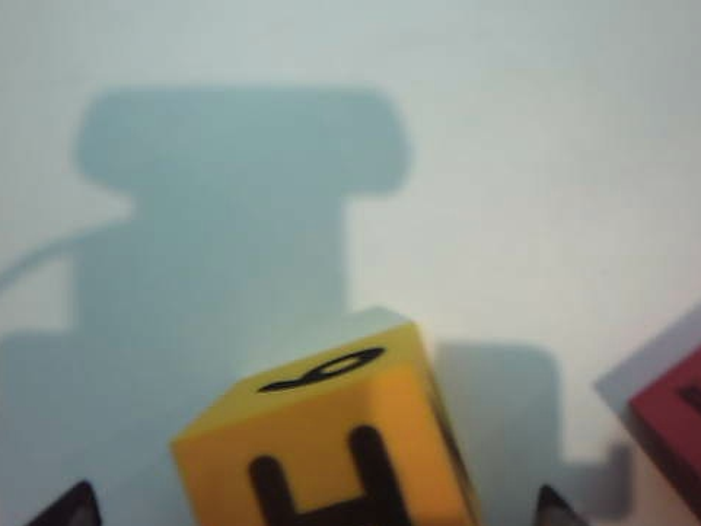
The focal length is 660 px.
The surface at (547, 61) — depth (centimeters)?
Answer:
16.5
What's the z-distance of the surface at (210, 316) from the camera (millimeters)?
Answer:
181
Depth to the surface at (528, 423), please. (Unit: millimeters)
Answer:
171
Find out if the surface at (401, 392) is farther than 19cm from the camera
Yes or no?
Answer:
no
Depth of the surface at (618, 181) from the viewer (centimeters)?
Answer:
16.4
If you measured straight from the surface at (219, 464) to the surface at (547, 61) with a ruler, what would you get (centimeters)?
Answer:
12.2
